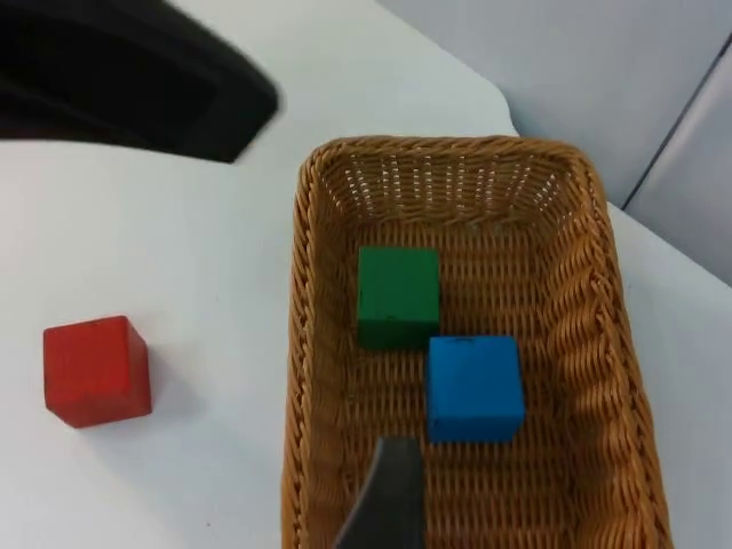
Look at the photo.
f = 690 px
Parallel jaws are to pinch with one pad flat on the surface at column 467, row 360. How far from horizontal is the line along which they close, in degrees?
88°
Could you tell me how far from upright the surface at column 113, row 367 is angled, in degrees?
87°
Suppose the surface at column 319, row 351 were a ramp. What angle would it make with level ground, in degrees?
73°
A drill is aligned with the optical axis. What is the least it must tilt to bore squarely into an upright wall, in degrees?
62°
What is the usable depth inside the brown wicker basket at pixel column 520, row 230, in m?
0.056 m
